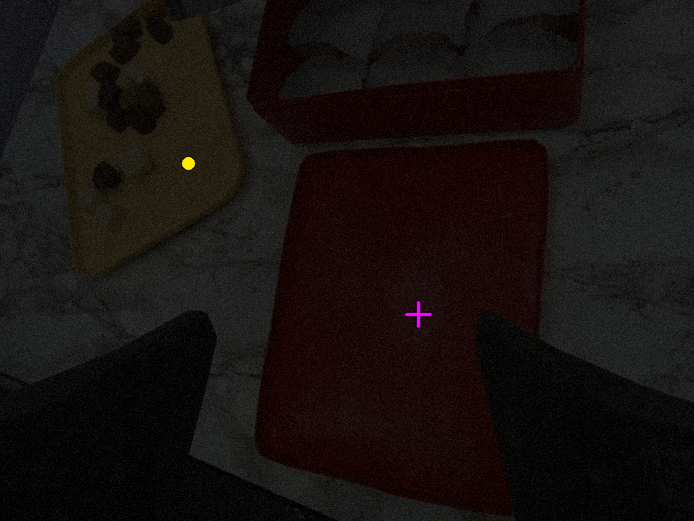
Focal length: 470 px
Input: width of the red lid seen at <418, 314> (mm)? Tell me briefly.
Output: I'd put it at 202 mm.
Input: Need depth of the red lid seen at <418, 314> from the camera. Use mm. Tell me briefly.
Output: Approximately 342 mm.
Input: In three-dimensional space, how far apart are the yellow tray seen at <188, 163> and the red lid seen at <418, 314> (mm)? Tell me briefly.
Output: It's about 285 mm.
